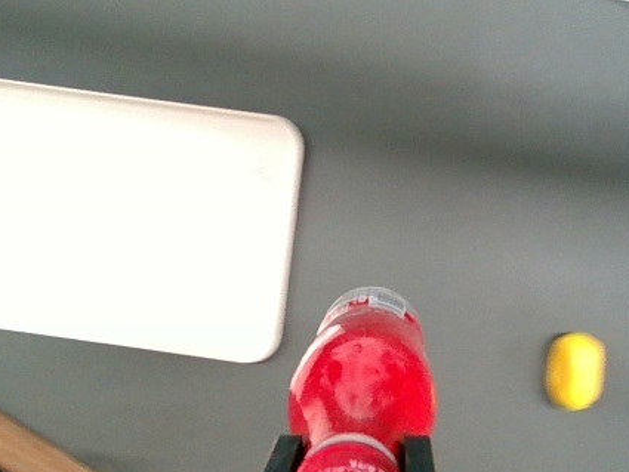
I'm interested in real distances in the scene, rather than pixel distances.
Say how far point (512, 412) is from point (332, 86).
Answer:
Between point (512, 412) and point (332, 86), the distance is 405 mm.
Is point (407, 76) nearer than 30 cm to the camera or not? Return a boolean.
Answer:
False
